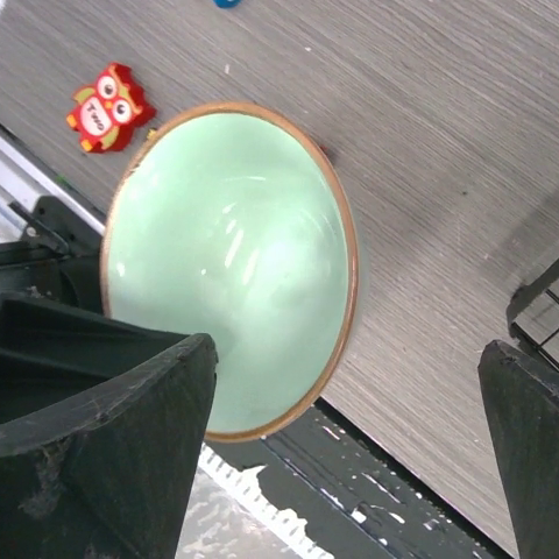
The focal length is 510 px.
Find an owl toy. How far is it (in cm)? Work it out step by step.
Pixel: (113, 111)
Endpoints: (87, 85), (131, 138)
Size in the image = sqrt((131 - 87)^2 + (138 - 85)^2) = 69 px
True size: about 5.4 cm
Depth = focal length * true size / size in the image = 510 * 5.4 / 69 = 39.9 cm
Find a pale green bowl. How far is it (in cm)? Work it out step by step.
Pixel: (230, 249)
Endpoints: (143, 145), (330, 376)
Size in the image = sqrt((330 - 143)^2 + (376 - 145)^2) = 297 px
True size: about 11.4 cm
Depth = focal length * true size / size in the image = 510 * 11.4 / 297 = 19.6 cm
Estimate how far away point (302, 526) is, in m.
0.446
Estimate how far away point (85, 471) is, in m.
0.077
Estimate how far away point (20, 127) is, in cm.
46.3
